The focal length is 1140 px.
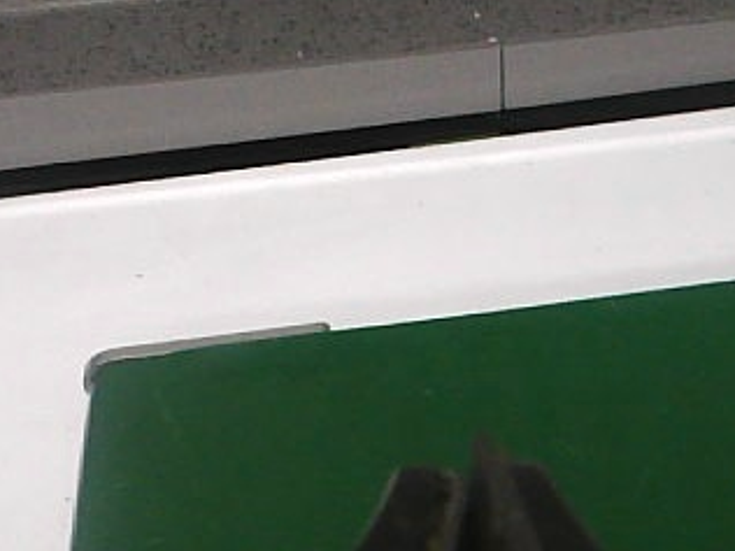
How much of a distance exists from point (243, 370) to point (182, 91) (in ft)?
0.63

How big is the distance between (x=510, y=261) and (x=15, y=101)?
228mm

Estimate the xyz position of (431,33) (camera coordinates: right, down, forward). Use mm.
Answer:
(28, -105, 497)

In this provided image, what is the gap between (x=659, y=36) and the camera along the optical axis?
513 millimetres

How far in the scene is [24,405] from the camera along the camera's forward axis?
1.505ft

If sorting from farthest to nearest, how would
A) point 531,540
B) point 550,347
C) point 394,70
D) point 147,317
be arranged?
point 394,70 > point 147,317 > point 550,347 > point 531,540

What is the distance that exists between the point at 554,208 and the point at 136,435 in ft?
0.75

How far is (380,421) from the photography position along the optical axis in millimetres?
350

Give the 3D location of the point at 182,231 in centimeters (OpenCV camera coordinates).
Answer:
(-8.2, -2.0, 52.0)

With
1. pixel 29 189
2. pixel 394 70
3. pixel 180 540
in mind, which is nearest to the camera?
pixel 180 540

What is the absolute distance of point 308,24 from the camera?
0.49 m

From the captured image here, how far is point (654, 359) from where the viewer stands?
35.3 centimetres

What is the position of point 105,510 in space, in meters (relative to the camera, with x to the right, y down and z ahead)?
(-0.075, 0.068, 0.340)

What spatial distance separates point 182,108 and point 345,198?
84 millimetres

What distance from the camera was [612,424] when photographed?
1.112ft

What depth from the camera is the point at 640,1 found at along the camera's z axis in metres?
0.49

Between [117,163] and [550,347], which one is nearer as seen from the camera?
[550,347]

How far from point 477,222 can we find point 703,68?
13.5cm

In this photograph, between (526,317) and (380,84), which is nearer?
(526,317)

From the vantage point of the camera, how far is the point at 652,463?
328 millimetres

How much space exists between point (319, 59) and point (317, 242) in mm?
80

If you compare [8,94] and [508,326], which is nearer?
[508,326]

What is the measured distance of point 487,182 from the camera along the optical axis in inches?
20.56
